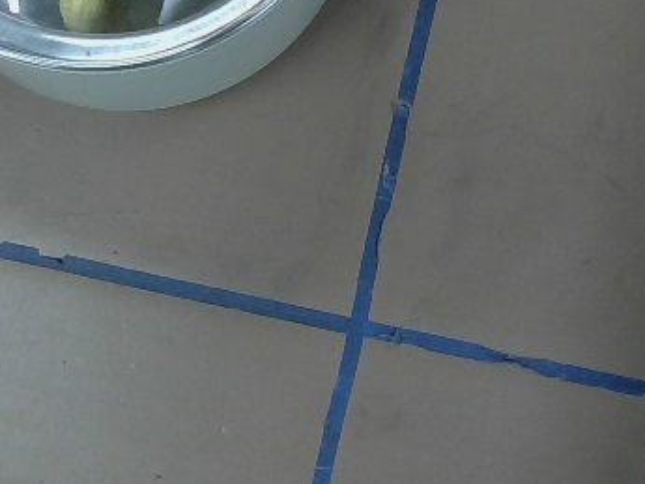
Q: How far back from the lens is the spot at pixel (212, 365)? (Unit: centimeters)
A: 50.6
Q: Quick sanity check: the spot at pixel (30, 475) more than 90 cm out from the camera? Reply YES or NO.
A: NO
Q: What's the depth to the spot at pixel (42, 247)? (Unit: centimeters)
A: 49.8
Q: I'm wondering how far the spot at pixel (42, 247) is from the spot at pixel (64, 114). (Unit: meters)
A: 0.078
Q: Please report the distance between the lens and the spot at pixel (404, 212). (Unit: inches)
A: 20.2
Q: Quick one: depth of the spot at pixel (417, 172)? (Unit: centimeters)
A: 51.2
